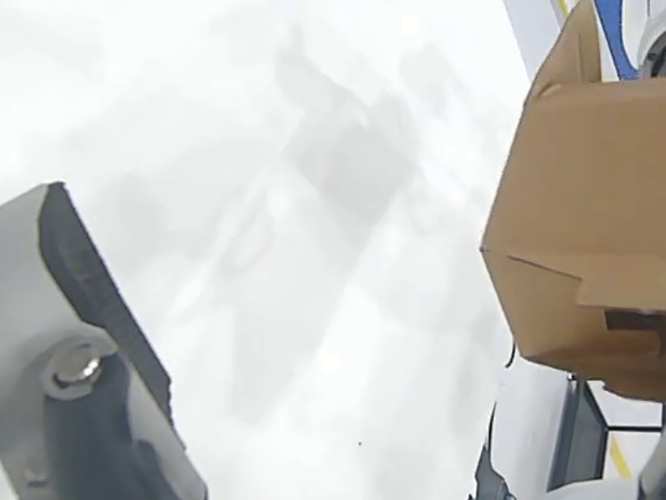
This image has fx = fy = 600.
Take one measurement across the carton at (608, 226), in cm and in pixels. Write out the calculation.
Real size ≈ 12.3 cm
Edge pixels: (565, 370), (654, 79)
Apparent size = √((654 − 565)² + (370 − 79)²) = 304 px
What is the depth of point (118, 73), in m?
0.282
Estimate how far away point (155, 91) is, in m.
0.299
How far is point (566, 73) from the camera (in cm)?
27.0
